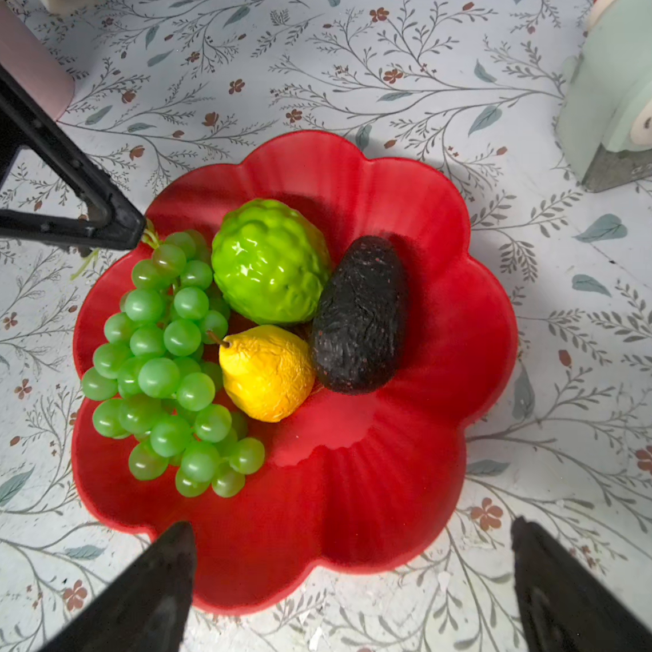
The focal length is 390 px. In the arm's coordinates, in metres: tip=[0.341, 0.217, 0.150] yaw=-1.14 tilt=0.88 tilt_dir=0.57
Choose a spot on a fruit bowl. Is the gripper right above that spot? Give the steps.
Fruit bowl: at (421, 465)
Going straight down, the gripper lands at: (387, 522)
Gap right in the picture ~ 0.017 m
Gap up in the picture ~ 0.024 m
Picture right, in the arm's axes = (cos(yaw), sin(yaw)) = (cos(-1.14), sin(-1.14)) = (0.418, -0.909)
Picture up, in the arm's axes = (-sin(yaw), cos(yaw)) = (0.909, 0.418)
Move = gap right * picture right + gap up * picture up = 0.017 * (0.418, -0.909) + 0.024 * (0.909, 0.418) = (0.029, -0.005) m
Goal = tip + move = (0.341, 0.217) + (0.029, -0.005) = (0.370, 0.212) m
Distance to move = sqrt(0.029**2 + (-0.005)**2) = 0.029 m
Lined up (within 0.02 m)? 0.029 >= 0.02, so no
